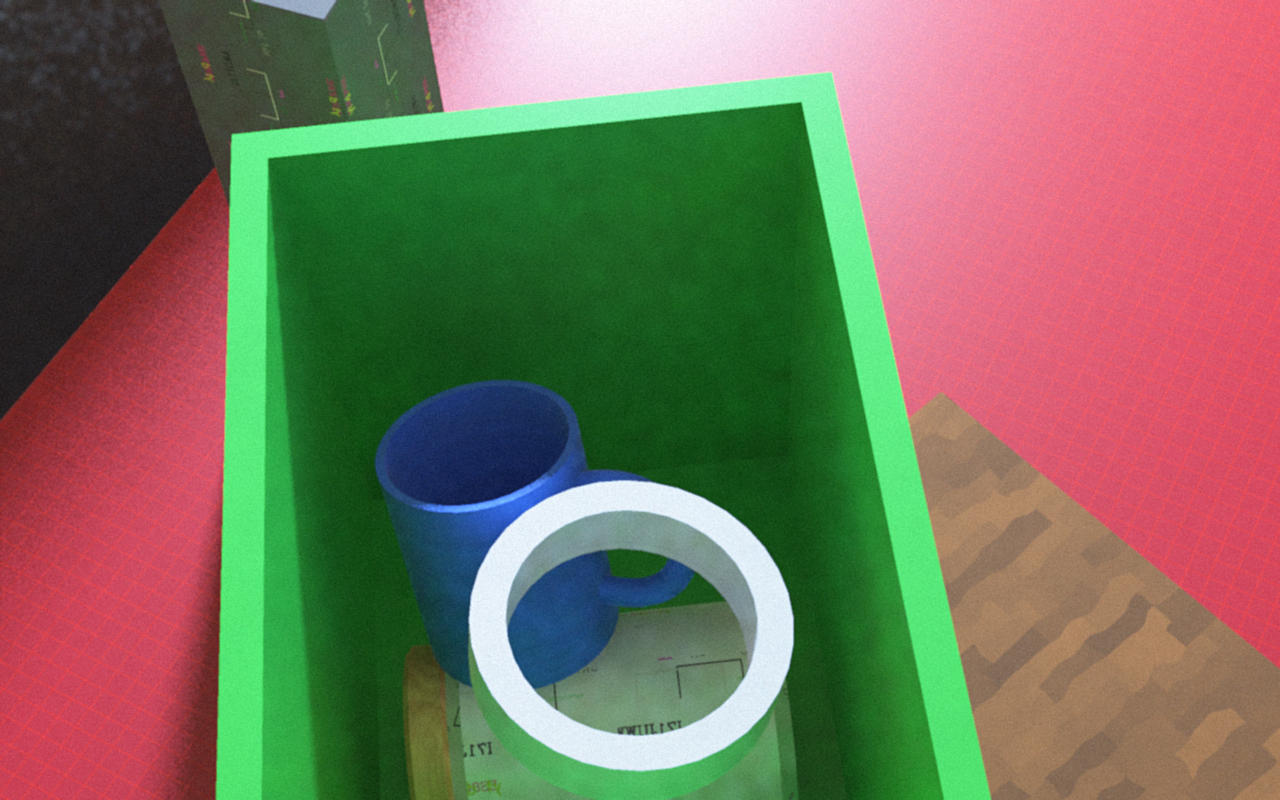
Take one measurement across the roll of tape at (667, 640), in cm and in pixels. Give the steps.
Actual size ≈ 9.6 cm
Edge pixels: (469, 640), (792, 640)
Size in pixels = 792 - 469 = 323 px
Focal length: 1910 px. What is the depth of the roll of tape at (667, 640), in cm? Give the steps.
Distance = focal length * actual size / size in pixels = 1910 * 9.6 / 323 = 56.8 cm
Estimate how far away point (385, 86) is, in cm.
75.7
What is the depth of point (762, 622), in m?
0.575
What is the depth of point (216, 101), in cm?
75.6
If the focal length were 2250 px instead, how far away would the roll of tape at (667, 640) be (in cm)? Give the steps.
Distance = focal length * actual size / size in pixels = 2250 * 9.6 / 323 = 66.9 cm
